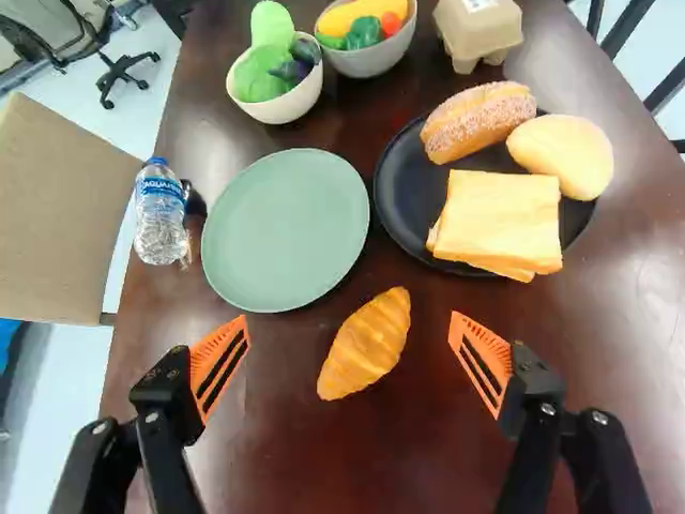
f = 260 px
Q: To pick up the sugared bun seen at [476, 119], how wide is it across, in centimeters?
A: 7.1
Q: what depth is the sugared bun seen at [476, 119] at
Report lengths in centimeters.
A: 29.8
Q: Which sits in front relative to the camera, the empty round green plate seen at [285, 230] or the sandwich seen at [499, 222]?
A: sandwich
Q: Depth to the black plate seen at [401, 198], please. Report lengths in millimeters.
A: 339
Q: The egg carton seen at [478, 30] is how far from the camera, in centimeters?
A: 34.0
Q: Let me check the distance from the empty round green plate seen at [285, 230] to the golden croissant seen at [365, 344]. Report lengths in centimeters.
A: 20.6
